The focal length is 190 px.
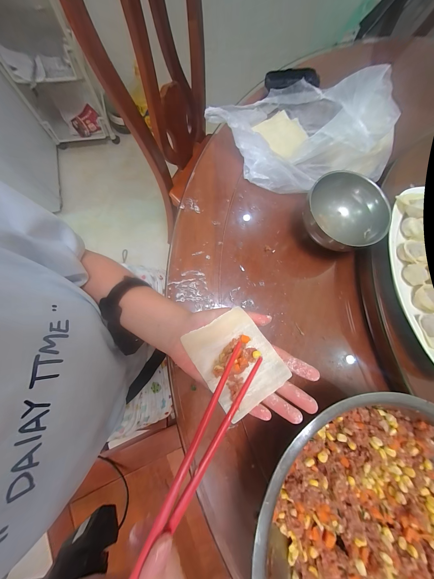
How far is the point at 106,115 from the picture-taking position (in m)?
0.87

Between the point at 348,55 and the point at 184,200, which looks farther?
the point at 348,55

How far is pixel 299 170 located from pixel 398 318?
274mm

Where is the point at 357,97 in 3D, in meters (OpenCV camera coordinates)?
(0.201, -0.275, 0.278)

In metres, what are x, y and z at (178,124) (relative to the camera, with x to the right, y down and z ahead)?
(-0.115, -0.496, 0.583)

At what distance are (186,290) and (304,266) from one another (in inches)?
7.79

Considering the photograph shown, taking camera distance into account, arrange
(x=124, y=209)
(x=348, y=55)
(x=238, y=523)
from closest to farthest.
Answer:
(x=238, y=523) → (x=348, y=55) → (x=124, y=209)

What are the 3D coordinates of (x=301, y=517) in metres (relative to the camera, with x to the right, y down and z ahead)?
(0.097, 0.262, 0.222)

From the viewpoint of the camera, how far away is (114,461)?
485 millimetres

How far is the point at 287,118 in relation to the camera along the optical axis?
364 mm

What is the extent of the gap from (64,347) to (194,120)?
28.01 inches

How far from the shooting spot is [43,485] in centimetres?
16.0

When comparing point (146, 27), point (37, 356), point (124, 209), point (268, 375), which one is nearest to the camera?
point (37, 356)

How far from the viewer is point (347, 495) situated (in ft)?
0.74

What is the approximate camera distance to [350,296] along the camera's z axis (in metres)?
0.31

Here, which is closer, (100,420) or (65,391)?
(65,391)

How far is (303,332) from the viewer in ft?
0.98

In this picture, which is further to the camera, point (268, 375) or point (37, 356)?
point (268, 375)

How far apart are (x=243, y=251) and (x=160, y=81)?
0.49 meters

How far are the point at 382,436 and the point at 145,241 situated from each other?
1088 mm

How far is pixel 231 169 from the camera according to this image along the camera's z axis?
346mm

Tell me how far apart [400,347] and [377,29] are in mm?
711

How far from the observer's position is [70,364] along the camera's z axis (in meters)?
0.18
